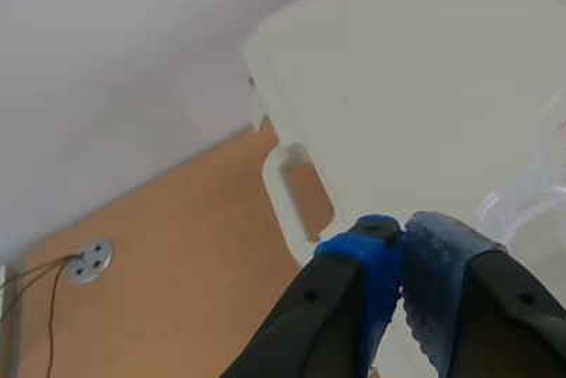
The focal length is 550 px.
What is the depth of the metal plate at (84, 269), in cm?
76.8
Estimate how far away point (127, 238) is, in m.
0.803
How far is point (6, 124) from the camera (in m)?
0.727
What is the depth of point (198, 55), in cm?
76.1
